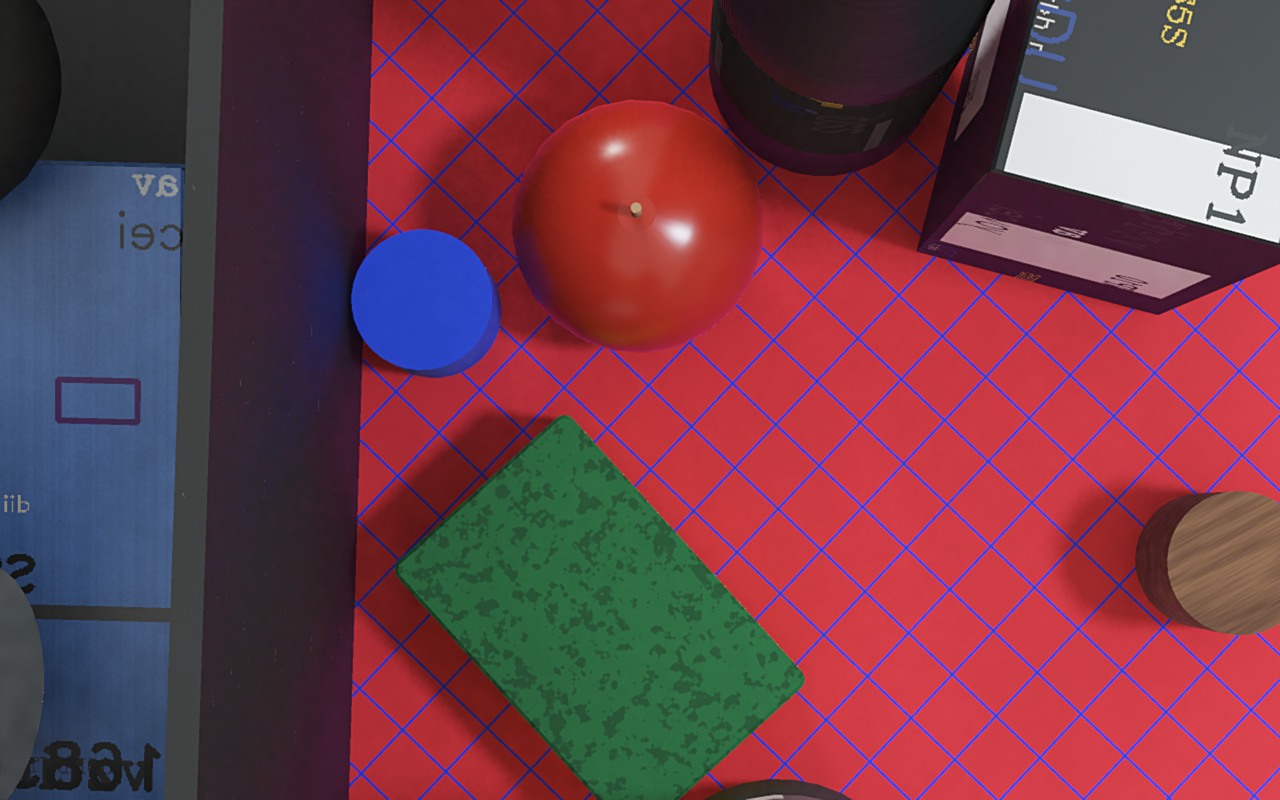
How far is the sponge seen at [599, 621] to the cylinder seen at [426, 304]? Round it. Answer: About 4 inches.
How far off is the cylinder seen at [426, 304] from whoever took this picture? Round it. Answer: About 25 inches.
What's the distance between pixel [1187, 362] and pixel [1246, 582]? Round it. Answer: About 3 inches.
does the camera sit more than 20 inches from pixel [126, 592] Answer: Yes.
Could you estimate how far pixel [1187, 362] is from the camera? Round it. Answer: About 26 inches.
The sponge seen at [599, 621] — depth? Round it. Answer: About 25 inches.
Range to pixel [37, 263]? Round it. Answer: About 23 inches.
How far is pixel [89, 320] from me, looking through this camera? Round it. Answer: About 23 inches.
